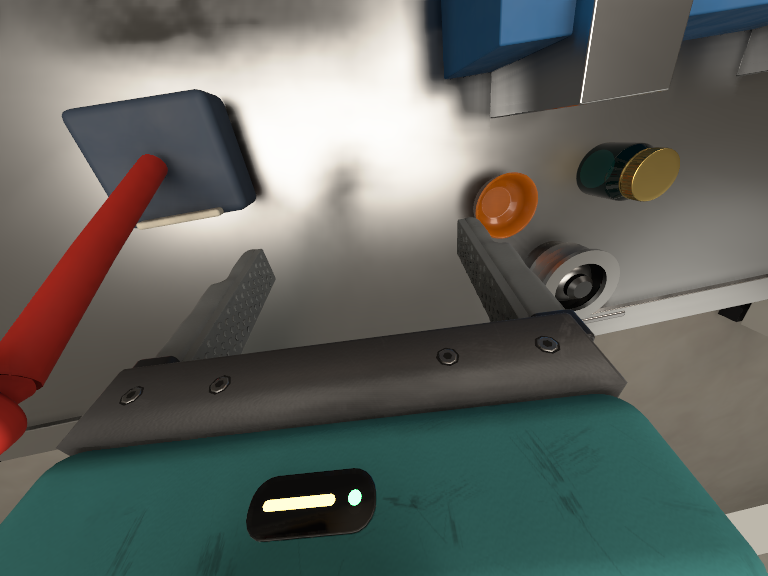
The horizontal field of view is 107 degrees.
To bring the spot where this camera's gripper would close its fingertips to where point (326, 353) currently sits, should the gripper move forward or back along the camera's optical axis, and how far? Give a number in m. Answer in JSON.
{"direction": "back", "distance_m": 0.085}

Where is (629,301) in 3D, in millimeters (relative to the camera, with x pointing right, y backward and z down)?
(481, -554, 26)

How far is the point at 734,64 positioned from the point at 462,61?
0.41m

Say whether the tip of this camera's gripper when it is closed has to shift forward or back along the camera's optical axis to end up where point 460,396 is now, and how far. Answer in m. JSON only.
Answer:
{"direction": "back", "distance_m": 0.098}

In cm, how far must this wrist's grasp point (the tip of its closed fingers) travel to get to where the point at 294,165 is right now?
27.8

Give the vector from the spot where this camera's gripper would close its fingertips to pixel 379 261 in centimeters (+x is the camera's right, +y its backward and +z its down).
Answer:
(0.5, -29.5, -2.2)

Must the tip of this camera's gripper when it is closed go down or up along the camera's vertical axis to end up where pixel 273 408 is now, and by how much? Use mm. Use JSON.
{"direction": "down", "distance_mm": 44}

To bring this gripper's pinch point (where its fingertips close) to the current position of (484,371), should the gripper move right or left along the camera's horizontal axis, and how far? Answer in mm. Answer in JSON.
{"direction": "right", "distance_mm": 32}

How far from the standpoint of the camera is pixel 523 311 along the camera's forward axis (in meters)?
0.09

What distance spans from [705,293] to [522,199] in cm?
47.6

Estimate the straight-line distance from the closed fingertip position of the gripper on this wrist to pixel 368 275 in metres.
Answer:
0.30

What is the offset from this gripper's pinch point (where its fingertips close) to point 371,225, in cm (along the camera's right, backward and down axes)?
(-0.7, -26.7, -7.2)

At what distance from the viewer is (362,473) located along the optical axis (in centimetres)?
4.3

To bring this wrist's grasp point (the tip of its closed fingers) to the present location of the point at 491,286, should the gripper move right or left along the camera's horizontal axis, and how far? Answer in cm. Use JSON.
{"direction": "right", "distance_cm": 5.1}

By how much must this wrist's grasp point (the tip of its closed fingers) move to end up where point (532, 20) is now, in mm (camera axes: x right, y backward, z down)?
(127, -68, -187)

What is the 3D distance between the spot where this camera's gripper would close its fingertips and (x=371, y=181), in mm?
270

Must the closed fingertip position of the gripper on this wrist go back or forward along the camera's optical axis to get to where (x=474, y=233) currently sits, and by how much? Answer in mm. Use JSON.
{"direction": "back", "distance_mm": 23}

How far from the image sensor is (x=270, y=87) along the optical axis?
1.075 ft

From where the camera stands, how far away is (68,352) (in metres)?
0.45

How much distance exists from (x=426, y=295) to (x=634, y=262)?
1.266 feet
